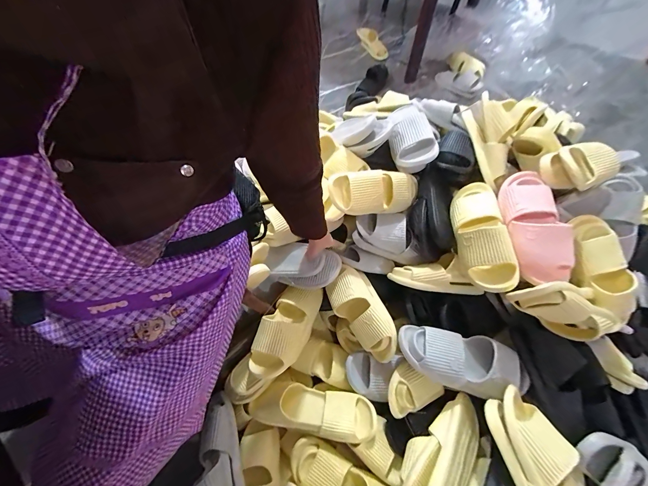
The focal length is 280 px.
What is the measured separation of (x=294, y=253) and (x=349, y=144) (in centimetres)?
32.9

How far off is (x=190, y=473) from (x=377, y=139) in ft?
3.345

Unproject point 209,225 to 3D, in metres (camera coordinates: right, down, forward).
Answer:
(-0.149, -0.023, 0.358)

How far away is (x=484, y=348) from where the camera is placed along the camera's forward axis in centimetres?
63.5

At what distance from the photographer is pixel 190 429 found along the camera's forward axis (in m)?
0.480

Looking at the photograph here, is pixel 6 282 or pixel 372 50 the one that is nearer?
pixel 6 282

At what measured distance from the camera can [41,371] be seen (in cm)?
45.4

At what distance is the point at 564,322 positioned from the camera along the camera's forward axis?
57.5cm

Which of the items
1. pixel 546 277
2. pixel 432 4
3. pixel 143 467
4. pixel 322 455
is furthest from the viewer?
pixel 432 4

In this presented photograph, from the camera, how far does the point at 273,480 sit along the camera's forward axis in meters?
0.651

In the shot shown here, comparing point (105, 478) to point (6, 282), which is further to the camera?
point (105, 478)

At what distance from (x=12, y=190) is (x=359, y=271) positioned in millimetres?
662

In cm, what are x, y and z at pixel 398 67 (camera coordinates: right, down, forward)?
(50.4, -119.3, 187.1)

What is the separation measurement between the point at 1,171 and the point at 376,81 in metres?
1.858

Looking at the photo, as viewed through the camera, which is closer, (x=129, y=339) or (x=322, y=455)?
(x=129, y=339)

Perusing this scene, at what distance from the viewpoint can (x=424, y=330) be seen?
0.656 metres

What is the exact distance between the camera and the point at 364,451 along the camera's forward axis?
2.086 feet

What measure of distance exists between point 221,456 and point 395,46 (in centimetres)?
234.2

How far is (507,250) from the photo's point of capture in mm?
583

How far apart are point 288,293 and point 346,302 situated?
0.160m

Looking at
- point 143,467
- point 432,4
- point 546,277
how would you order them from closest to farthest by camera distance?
point 143,467
point 546,277
point 432,4

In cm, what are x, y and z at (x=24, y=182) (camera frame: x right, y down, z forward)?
(-17.5, -3.6, 16.1)

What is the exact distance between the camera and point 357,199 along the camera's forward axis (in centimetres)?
67.5
